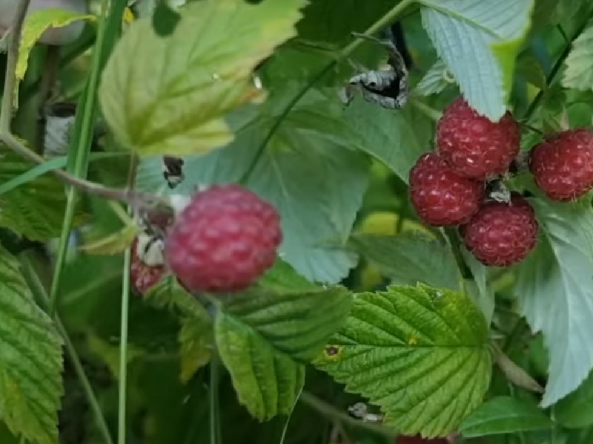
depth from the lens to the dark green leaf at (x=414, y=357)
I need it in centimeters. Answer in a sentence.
Measured from the camera, the dark green leaf at (x=414, y=357) is 31.8 centimeters away.
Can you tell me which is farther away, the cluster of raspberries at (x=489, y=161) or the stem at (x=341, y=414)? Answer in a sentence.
Comparing the cluster of raspberries at (x=489, y=161) with the stem at (x=341, y=414), the object at greater depth is the stem.
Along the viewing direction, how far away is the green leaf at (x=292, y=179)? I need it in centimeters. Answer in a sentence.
Measured from the camera, the green leaf at (x=292, y=179) is 34.3 centimeters away.
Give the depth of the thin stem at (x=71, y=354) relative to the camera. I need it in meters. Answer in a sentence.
Measured from the camera, the thin stem at (x=71, y=354) is 0.320 meters away.
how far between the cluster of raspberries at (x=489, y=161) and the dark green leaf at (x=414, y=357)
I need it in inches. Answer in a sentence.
As the crow flies, the cluster of raspberries at (x=489, y=161) to the dark green leaf at (x=414, y=357) is 2.0 inches.
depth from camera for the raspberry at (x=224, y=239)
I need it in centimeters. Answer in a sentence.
From the lens, the raspberry at (x=224, y=239) is about 22.5 centimeters away.
